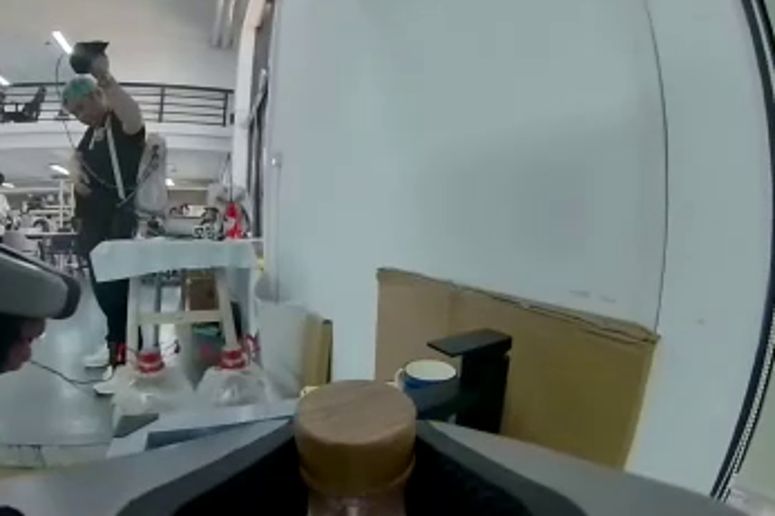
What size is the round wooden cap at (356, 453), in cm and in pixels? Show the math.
True size ≈ 3.5 cm
Edges: (356, 380), (356, 497)
Size in the image = 497 - 380 = 117 px
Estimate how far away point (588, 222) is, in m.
0.37
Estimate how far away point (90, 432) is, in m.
1.13
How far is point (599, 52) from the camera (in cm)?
32.8
